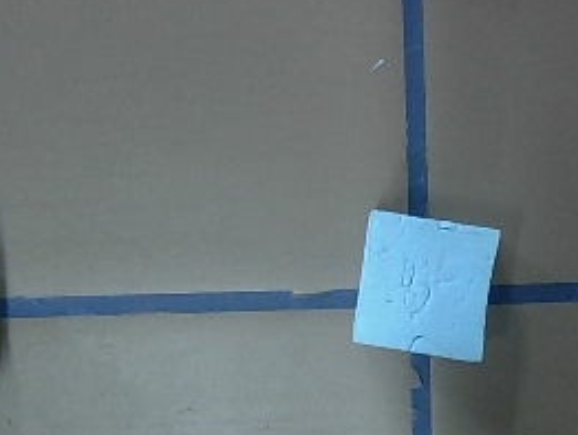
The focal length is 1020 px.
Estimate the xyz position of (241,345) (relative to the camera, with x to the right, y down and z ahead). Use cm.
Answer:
(-2.4, 6.5, 52.0)

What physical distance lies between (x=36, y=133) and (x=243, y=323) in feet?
0.452

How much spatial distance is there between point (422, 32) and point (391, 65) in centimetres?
2.2

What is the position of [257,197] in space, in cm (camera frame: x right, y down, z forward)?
(-1.6, -0.9, 52.0)

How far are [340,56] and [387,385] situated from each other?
165 millimetres

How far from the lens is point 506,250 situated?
1.663ft

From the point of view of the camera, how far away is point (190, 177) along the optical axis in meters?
0.524

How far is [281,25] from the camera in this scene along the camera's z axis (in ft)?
1.705

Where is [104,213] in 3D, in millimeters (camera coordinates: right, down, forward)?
(-91, -1, 528)

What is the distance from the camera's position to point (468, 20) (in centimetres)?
51.0

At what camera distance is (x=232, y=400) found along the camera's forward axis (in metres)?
0.521

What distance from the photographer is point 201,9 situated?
523 mm

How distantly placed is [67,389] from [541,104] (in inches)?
10.95

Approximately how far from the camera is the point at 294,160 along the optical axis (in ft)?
1.701

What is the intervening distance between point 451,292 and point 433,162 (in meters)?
0.086

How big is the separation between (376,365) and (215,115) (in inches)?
5.80

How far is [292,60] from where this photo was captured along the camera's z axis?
519 mm

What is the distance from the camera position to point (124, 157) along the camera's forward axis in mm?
527
